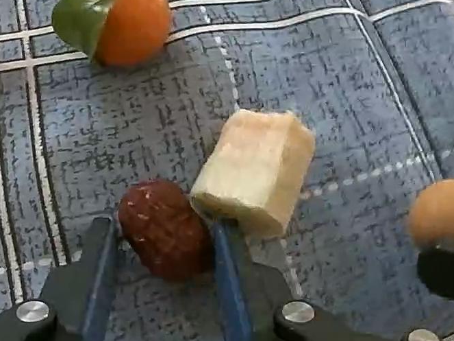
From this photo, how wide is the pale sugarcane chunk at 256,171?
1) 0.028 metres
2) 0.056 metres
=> 1) 0.028 metres
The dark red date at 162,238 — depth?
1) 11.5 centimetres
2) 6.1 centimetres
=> 1) 11.5 centimetres
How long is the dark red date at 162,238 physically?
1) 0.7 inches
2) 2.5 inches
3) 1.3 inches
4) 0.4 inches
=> 3) 1.3 inches
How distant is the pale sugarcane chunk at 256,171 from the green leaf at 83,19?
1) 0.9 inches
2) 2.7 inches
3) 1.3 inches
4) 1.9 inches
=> 2) 2.7 inches
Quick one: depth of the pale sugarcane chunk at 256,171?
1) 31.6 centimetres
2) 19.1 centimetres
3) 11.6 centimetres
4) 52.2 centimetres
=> 3) 11.6 centimetres
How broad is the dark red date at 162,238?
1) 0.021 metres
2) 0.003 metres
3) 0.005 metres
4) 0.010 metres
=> 1) 0.021 metres
